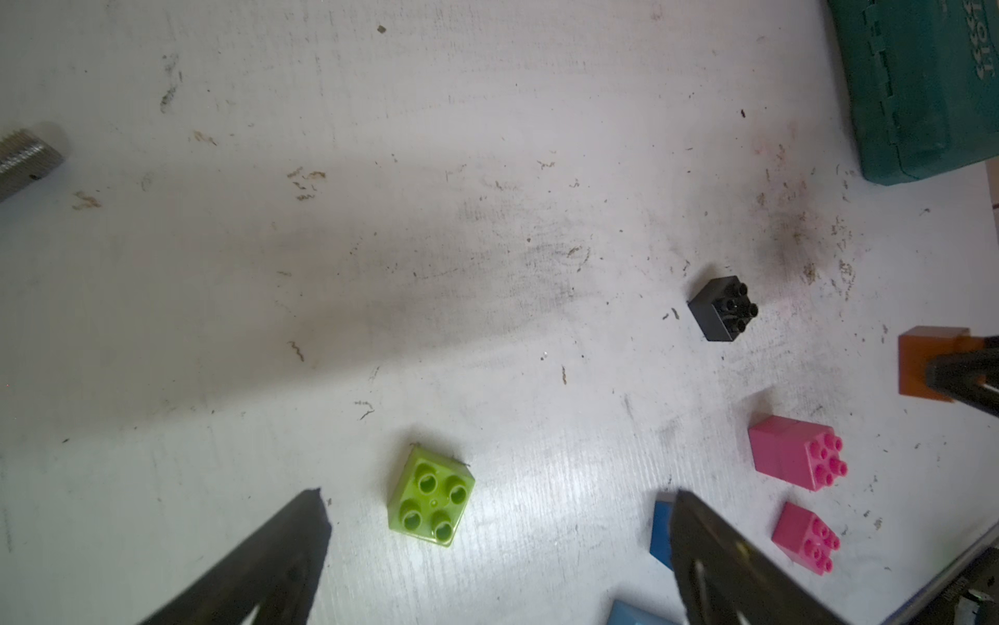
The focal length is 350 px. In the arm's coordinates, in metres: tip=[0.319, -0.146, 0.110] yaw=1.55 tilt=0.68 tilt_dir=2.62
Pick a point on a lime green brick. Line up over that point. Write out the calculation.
Lime green brick: pixel (428, 502)
Spot straight below the gripper: (431, 433)
Offset right in the image ≈ -0.005 m
Offset up in the image ≈ -0.025 m
Image right, in the arm's axes = (cos(yaw), sin(yaw)) = (cos(1.55), sin(1.55)) = (0.021, 1.000)
Image up, in the arm's axes = (-sin(yaw), cos(yaw)) = (-1.000, 0.021)
Move = offset right × image right + offset up × image up = -0.005 × (0.021, 1.000) + (-0.025) × (-1.000, 0.021) = (0.025, -0.006) m
Target = tip + move = (0.319, -0.146) + (0.025, -0.006) = (0.344, -0.152) m
Distance to move = √(0.025² + (-0.006)²) = 0.026 m
Lined up before moving (within 0.02 m)? 0.026 ≥ 0.02, so no
